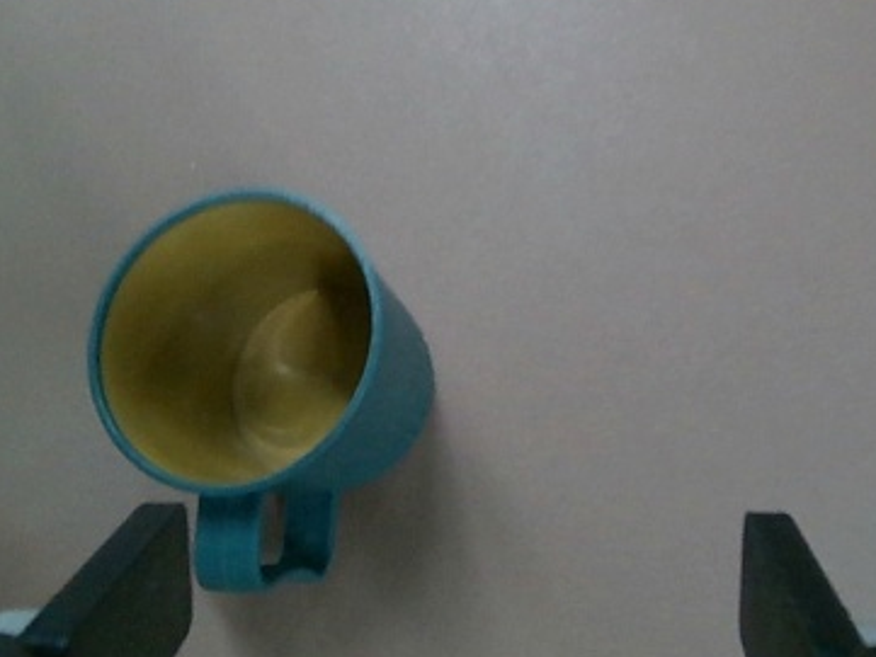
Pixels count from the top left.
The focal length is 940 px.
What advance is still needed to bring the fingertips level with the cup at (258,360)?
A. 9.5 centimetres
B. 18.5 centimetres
B.
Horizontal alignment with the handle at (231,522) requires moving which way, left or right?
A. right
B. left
B.
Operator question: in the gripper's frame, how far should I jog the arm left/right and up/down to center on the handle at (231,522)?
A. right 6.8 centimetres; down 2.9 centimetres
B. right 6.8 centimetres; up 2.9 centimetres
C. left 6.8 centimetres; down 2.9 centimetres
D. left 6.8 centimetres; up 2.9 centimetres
C.
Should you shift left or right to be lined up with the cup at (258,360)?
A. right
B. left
B.
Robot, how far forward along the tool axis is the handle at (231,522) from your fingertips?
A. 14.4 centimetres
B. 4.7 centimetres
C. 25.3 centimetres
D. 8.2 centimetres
D.
